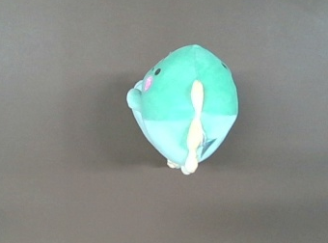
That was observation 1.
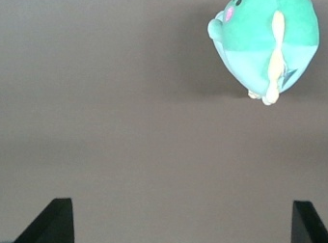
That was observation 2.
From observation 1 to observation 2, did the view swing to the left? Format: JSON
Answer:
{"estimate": "yes"}
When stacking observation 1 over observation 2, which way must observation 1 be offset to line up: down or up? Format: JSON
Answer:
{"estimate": "up"}
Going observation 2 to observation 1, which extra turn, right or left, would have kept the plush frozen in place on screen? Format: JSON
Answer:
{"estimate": "left"}
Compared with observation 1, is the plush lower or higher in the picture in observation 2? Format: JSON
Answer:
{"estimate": "higher"}
